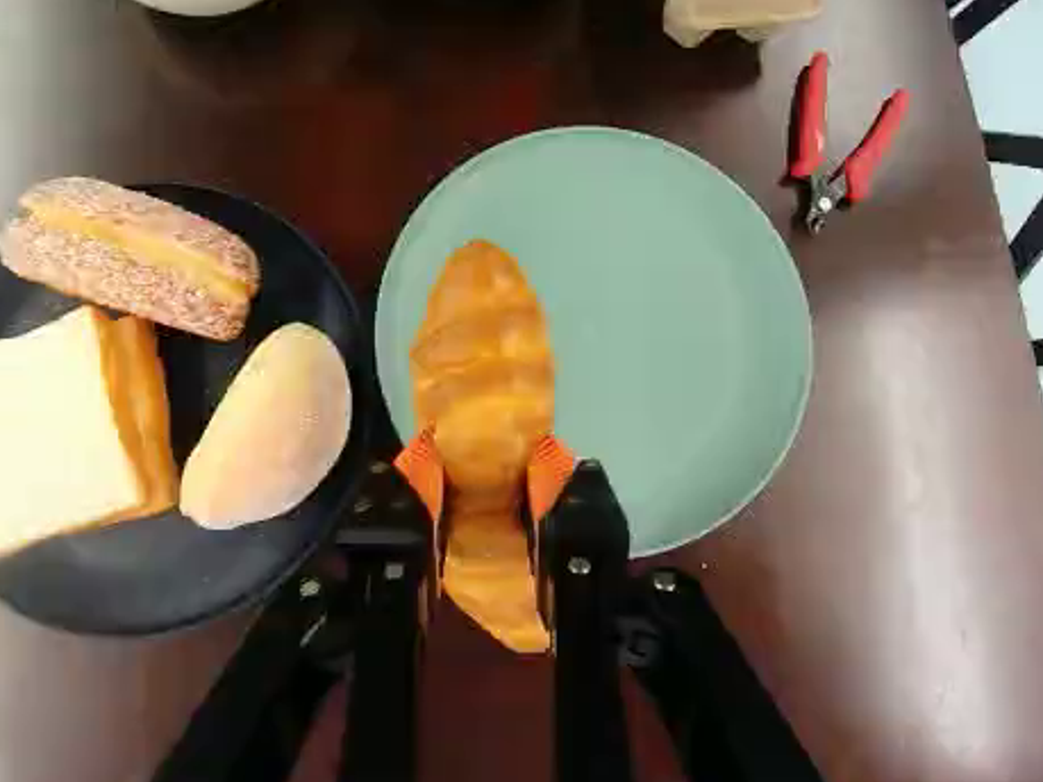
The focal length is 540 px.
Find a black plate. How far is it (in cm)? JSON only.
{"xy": [203, 578], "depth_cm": 30.0}
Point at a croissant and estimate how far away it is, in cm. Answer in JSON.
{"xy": [487, 351], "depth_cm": 17.1}
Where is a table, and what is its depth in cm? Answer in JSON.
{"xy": [919, 683], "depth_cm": 31.5}
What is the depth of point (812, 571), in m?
0.32
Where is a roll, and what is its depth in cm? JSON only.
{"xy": [271, 428], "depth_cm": 26.9}
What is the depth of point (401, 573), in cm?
12.5
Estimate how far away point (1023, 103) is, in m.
1.15
